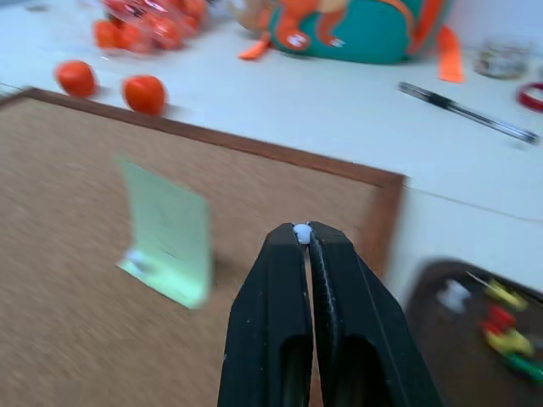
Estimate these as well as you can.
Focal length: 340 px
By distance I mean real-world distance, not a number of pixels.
The straight-line distance between the spot at (x=109, y=125) and the spot at (x=43, y=368) is 22 centimetres.
Measured from the camera, the spot at (x=250, y=187) is 23 centimetres away.
Looking through the camera, the spot at (x=432, y=302) is about 16 centimetres away.
Of the spot at (x=102, y=159) and the spot at (x=30, y=310), the shallower in depth is the spot at (x=30, y=310).
